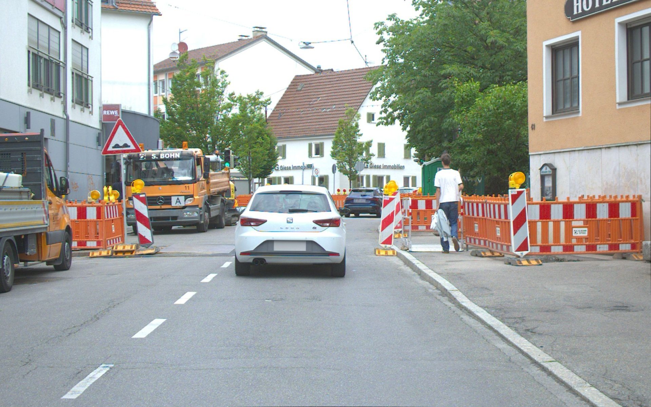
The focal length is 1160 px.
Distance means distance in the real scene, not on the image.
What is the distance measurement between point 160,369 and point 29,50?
2619 cm

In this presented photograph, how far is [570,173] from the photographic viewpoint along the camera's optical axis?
23.0 metres

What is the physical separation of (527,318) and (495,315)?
0.55 metres

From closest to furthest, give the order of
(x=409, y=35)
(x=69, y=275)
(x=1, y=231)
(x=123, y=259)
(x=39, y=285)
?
(x=1, y=231) → (x=39, y=285) → (x=69, y=275) → (x=123, y=259) → (x=409, y=35)

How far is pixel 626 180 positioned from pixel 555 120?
287 cm

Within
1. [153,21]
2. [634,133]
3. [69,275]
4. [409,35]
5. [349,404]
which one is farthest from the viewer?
[153,21]

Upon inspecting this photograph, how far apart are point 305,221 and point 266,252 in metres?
0.74

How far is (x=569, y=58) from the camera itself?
23.4 metres

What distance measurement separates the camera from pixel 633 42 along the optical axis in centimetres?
2082

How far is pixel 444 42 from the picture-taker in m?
34.9

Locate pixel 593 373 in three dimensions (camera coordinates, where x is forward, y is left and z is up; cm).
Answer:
(917, -214, -137)

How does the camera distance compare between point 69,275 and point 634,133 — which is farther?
point 634,133

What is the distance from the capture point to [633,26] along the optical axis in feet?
68.4

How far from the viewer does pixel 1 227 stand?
15143 millimetres

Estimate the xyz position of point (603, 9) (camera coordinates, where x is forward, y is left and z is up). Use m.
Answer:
(21.66, -5.22, 3.52)

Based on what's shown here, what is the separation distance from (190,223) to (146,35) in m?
26.3

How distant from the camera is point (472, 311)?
544 inches

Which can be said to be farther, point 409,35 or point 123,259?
point 409,35

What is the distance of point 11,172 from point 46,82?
18644 millimetres

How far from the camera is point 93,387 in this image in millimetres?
8583

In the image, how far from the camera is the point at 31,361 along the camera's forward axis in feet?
31.8

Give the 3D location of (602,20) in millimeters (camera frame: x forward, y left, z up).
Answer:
(21636, -5199, 3305)

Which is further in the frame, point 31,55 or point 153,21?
point 153,21
